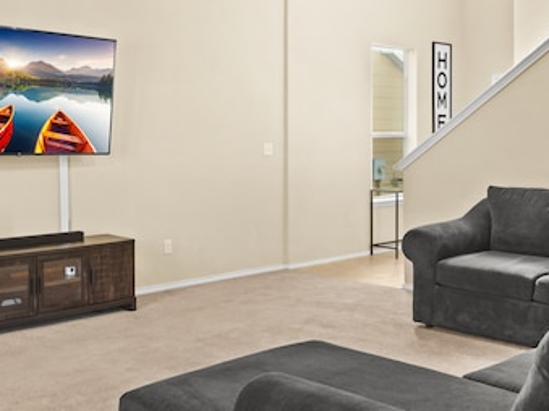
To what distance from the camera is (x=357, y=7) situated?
25.2 ft

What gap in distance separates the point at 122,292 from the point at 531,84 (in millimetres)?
3274

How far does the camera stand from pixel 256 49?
266 inches

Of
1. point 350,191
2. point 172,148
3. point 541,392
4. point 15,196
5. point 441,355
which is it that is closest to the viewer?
point 541,392

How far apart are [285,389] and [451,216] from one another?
14.8 feet

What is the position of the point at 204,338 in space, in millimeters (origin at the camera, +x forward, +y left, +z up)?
(4600, 432, -827)

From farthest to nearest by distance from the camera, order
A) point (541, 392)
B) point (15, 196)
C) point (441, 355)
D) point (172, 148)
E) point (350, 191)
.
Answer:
point (350, 191) > point (172, 148) > point (15, 196) > point (441, 355) > point (541, 392)

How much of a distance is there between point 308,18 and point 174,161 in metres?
2.09

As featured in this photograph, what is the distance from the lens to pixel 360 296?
581 centimetres

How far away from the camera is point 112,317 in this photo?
5.11 m

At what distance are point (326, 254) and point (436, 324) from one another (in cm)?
273

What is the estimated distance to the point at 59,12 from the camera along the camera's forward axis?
535cm

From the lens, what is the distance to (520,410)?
5.00 feet

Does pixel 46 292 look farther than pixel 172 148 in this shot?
No

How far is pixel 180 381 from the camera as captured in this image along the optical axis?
2264 mm

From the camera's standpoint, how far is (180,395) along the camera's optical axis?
214cm

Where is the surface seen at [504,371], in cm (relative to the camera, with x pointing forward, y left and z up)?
(251, -76, -55)

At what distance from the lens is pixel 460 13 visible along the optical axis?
29.6 ft

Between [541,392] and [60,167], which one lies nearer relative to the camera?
[541,392]

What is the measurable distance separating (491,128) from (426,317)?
1695mm

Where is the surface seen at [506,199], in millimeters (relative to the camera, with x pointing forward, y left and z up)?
(5096, -1542, 35)

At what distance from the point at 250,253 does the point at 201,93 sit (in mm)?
1518
